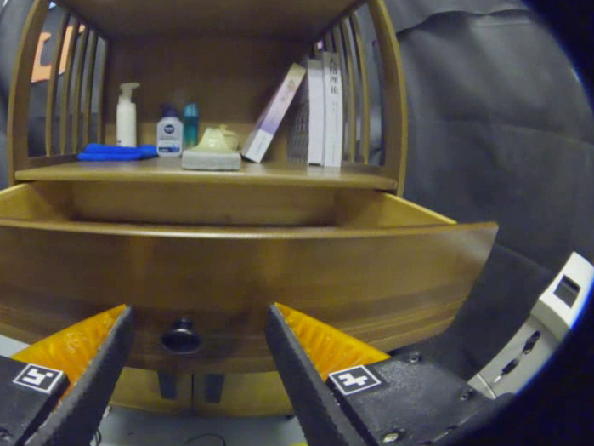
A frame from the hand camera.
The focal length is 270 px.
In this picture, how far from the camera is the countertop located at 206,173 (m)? approx. 0.295 m
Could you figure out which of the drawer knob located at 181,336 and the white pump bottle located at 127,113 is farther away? the white pump bottle
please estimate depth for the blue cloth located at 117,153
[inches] approx. 16.7 in
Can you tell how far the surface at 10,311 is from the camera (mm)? approx. 111 mm
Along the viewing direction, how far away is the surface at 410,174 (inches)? approx. 37.4 in
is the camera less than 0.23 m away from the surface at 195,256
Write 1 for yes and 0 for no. 1
